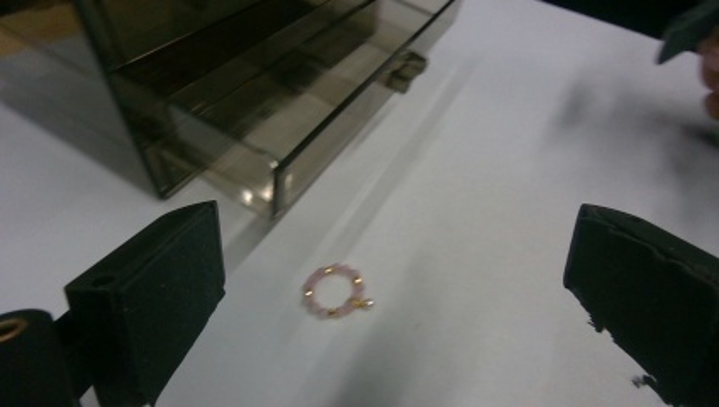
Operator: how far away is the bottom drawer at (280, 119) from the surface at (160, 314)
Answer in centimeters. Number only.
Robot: 18.5
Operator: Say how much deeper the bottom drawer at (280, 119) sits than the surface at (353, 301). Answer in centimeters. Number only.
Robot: 6.9
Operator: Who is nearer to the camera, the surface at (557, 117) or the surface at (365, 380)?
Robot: surface at (365, 380)
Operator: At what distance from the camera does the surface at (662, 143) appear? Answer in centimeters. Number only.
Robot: 27.9
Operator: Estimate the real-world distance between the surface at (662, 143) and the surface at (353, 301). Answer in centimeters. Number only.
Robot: 27.4
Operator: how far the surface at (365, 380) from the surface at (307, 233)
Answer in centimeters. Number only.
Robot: 7.4
